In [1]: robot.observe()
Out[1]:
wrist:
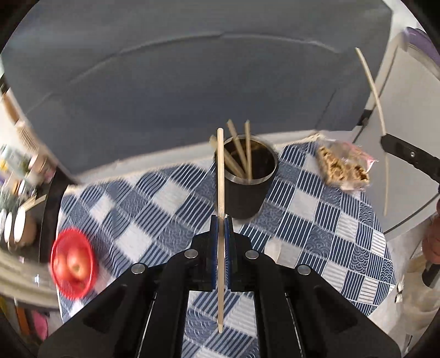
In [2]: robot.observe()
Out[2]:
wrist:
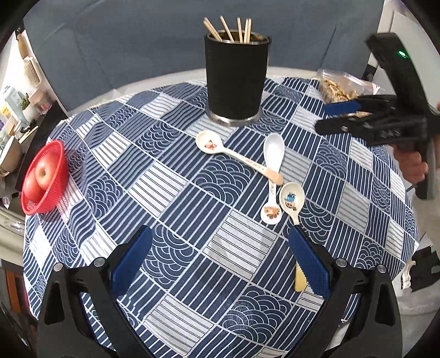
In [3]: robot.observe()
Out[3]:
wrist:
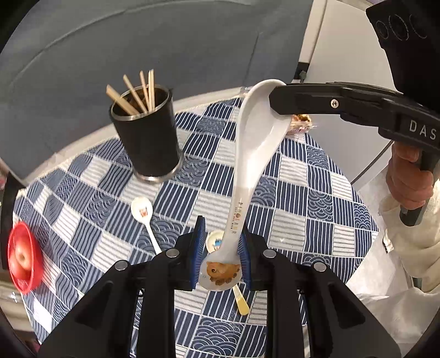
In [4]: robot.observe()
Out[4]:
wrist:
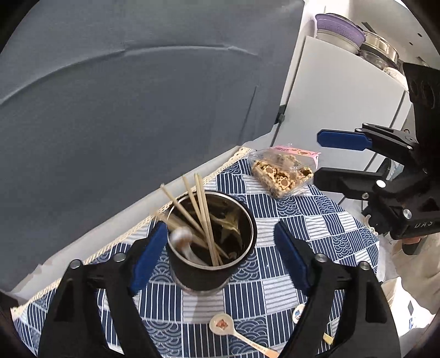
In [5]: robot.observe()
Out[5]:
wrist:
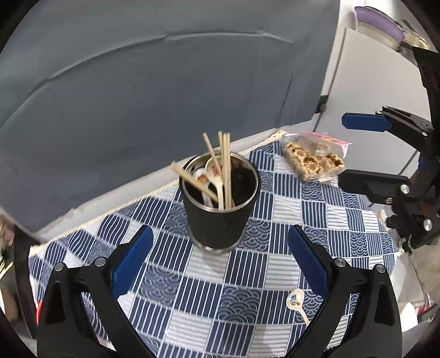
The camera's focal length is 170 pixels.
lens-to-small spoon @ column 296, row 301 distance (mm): 234
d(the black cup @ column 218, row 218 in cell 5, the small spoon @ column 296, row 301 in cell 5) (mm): 238
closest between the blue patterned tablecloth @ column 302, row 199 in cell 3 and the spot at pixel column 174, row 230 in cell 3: spot at pixel column 174, row 230 in cell 3
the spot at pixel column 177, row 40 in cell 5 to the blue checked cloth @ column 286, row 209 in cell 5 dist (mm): 408
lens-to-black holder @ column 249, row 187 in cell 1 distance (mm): 245
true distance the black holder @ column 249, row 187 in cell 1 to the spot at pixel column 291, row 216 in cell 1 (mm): 194
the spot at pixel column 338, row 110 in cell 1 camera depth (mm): 454
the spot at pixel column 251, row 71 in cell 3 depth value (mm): 479
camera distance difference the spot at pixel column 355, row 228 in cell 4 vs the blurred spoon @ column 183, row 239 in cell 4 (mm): 222
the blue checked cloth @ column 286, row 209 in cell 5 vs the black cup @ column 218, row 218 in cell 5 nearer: black cup
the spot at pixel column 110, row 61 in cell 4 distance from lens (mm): 145
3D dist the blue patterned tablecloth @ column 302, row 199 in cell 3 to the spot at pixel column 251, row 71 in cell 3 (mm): 436
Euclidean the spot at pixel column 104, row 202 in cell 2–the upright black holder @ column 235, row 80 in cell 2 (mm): 287
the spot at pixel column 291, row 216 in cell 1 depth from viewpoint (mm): 370
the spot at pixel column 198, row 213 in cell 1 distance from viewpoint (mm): 379
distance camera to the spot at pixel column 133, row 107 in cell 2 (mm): 346
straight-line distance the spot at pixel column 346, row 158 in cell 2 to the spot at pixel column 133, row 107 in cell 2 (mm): 487
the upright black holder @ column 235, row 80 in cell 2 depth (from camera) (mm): 225
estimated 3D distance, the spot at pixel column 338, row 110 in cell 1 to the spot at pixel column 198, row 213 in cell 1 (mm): 569
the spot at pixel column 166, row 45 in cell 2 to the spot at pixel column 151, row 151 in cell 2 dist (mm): 305
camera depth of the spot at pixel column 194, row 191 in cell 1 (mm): 412
